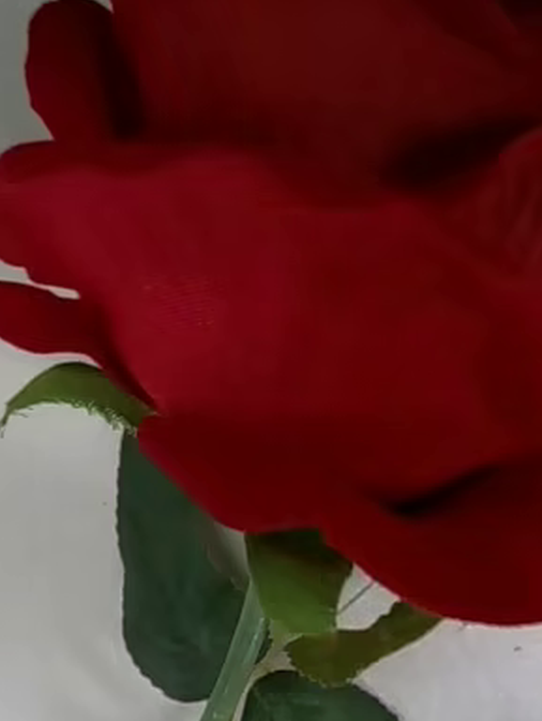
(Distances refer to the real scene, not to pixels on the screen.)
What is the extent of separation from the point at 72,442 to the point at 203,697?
6.4 cm

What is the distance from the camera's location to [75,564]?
14.8cm

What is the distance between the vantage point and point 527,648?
0.470 ft

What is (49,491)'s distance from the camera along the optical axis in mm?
144

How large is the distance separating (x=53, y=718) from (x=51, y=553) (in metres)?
0.045

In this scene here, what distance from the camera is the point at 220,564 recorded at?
145 millimetres

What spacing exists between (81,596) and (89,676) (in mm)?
21

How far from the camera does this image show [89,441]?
5.54 inches

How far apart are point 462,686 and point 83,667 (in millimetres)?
81

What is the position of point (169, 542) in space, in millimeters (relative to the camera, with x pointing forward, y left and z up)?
(144, 20, -37)

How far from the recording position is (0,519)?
0.482ft

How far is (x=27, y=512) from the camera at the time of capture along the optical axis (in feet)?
0.479

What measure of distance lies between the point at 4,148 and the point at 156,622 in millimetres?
96

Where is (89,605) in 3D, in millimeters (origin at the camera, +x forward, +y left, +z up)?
(150, 39, -52)

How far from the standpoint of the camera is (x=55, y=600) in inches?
5.93

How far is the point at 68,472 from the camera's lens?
14.3 cm

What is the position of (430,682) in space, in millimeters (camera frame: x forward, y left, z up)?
(147, -33, -66)

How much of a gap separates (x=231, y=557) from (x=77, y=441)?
0.126 ft
